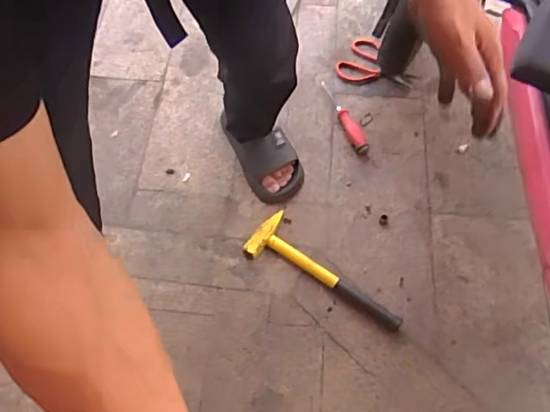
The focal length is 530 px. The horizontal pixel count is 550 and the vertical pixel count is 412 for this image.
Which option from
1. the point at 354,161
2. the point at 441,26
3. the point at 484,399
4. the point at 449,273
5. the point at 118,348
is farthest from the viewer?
the point at 354,161

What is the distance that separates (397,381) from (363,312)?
0.412 ft

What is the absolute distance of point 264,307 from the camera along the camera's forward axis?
95.3cm

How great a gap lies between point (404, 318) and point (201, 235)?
40.3 centimetres

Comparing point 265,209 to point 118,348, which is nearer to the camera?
point 118,348

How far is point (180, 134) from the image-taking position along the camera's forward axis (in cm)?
113.9

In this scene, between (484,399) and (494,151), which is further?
(494,151)

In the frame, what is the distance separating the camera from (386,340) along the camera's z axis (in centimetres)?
92.9

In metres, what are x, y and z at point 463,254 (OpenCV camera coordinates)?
(0.353, 0.090, 1.006)

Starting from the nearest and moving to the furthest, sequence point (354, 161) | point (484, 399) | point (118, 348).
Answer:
point (118, 348) < point (484, 399) < point (354, 161)

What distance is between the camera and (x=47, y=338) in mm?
296

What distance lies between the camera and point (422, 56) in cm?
120.8

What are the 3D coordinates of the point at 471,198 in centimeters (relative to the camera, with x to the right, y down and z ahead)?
(39.2, -1.4, 107.0)

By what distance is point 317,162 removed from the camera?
110.5cm

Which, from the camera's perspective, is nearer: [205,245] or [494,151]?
[205,245]

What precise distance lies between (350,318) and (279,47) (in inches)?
19.65

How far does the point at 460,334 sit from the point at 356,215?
0.930 feet

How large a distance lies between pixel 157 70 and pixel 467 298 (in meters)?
0.82

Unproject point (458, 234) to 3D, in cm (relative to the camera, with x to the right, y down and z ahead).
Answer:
(35.1, 5.4, 102.6)

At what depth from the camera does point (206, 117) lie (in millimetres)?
1159

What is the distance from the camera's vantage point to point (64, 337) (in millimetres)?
302

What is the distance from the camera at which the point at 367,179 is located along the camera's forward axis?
3.560ft

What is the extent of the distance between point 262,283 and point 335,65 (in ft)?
1.79
